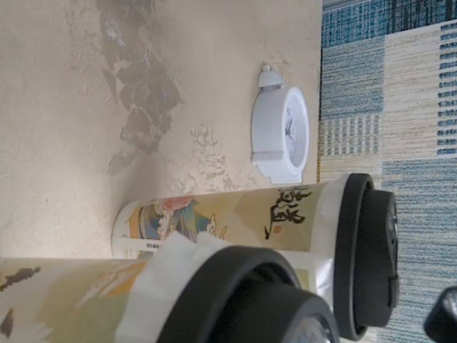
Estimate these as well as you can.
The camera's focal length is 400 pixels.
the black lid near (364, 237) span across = 3.2 cm.
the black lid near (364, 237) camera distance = 21.9 cm.
